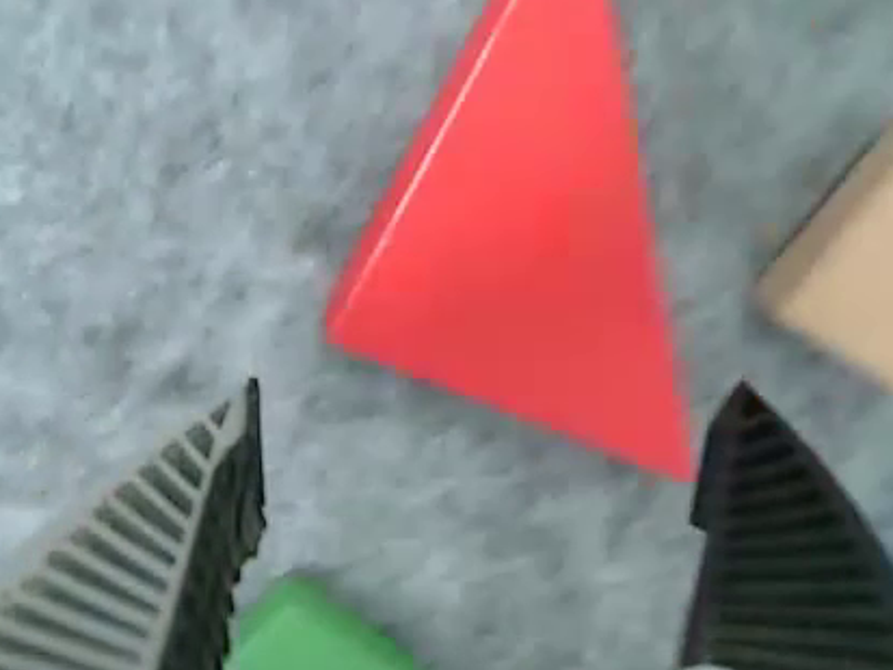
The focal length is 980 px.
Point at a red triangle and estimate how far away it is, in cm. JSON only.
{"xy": [524, 206], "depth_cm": 15.2}
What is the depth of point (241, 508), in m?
0.12
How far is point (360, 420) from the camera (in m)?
0.16
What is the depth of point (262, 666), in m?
0.17
